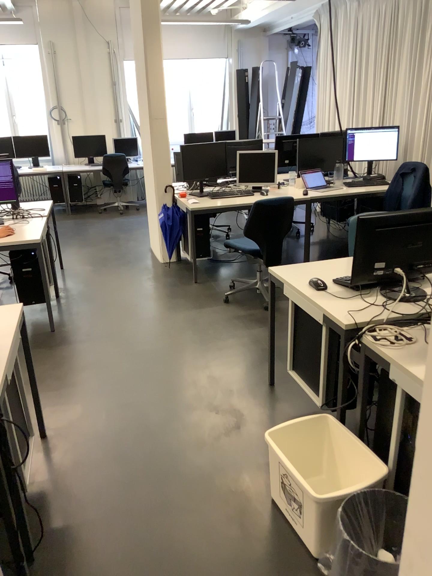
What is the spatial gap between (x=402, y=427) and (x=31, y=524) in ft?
4.74

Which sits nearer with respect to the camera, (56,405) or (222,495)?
(222,495)

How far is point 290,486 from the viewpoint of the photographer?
5.87 ft

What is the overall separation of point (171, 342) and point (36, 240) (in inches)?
50.0

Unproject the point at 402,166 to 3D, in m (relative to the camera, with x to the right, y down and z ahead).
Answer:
(1.83, -1.12, 4.65)

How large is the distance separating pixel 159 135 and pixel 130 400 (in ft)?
10.1

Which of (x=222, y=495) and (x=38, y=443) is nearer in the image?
(x=222, y=495)

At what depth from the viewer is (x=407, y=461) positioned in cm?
178

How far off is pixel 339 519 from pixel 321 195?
3.26 metres

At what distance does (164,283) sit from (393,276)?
269 cm

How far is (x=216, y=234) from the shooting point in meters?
4.36

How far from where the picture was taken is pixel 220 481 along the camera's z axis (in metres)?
2.10

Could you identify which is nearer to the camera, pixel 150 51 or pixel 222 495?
pixel 222 495

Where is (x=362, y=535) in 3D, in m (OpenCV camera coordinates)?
(0.50, 0.87, 1.63)

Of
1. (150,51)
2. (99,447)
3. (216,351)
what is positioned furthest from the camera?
(150,51)

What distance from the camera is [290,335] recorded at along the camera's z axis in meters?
2.54

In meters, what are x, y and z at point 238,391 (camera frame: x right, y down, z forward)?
(0.14, 0.64, 2.80)

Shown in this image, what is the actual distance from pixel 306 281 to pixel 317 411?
659 mm

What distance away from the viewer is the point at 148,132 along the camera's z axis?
4855mm

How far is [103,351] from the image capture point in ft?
10.9

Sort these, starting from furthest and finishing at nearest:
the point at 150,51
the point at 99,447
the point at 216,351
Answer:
the point at 150,51, the point at 216,351, the point at 99,447

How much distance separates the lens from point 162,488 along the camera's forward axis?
6.79ft

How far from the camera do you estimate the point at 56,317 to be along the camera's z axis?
3.88 metres
